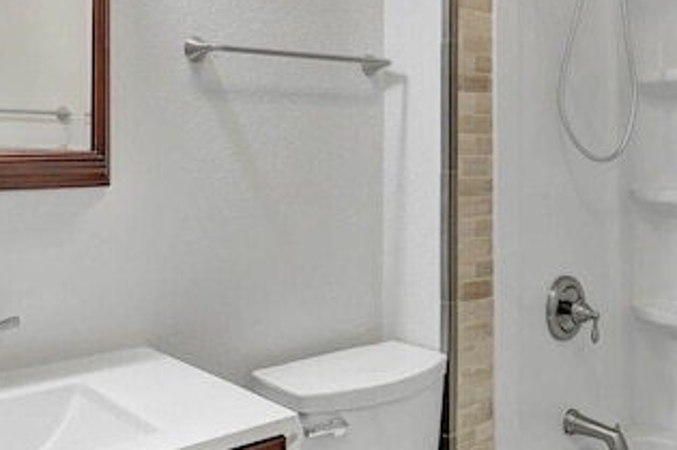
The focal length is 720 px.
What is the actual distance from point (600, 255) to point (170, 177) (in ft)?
4.42

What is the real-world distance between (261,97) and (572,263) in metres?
1.03

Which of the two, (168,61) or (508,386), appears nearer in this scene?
(168,61)

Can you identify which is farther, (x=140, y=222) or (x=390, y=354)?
(x=390, y=354)

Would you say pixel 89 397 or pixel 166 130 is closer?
pixel 89 397

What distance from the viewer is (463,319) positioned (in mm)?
1741

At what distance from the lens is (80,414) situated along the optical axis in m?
1.17

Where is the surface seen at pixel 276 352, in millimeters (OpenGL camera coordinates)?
(-144, -283, -1639)

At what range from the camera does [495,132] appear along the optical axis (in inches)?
70.5

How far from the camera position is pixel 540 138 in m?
1.93

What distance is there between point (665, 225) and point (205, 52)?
5.06ft

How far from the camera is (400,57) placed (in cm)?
178

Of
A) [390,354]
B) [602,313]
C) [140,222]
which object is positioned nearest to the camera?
[140,222]

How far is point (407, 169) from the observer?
1.79 m

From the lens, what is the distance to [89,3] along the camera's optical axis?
1291mm

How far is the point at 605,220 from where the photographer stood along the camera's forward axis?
219 centimetres

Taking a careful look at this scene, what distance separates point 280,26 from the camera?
160 cm

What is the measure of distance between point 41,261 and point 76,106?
290 mm

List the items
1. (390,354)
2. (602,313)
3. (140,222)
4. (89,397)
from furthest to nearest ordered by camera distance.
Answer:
1. (602,313)
2. (390,354)
3. (140,222)
4. (89,397)

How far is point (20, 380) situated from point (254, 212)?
1.93 feet

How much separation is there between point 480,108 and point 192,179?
73cm

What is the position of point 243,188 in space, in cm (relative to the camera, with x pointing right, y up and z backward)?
(-21, 8, -156)

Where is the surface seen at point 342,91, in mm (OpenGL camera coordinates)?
(9, 329, -1742)
